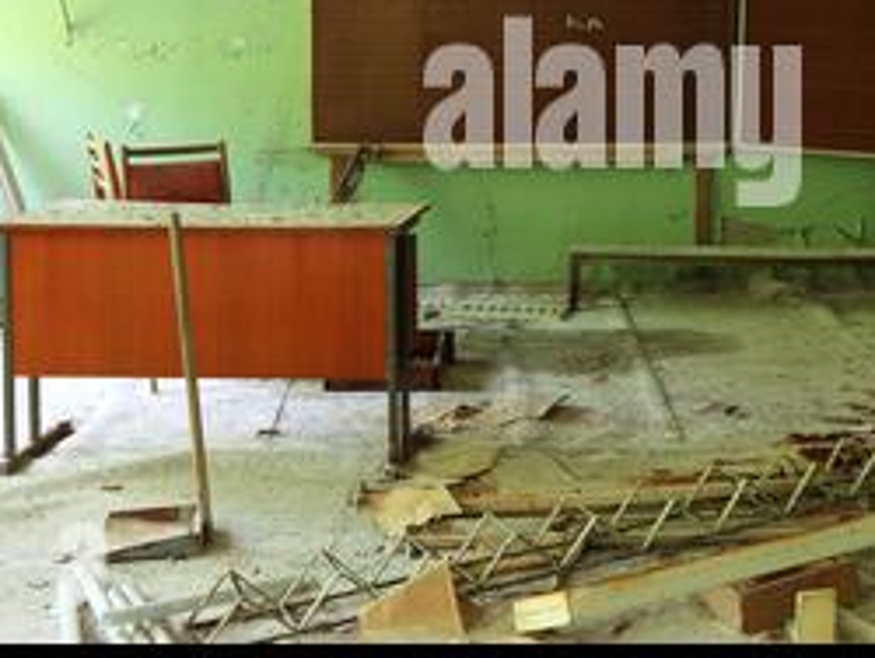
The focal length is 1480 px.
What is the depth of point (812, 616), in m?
3.176
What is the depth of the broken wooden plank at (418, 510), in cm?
391.2
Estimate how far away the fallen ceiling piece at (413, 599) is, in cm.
318.6
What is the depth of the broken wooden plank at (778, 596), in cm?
326.2
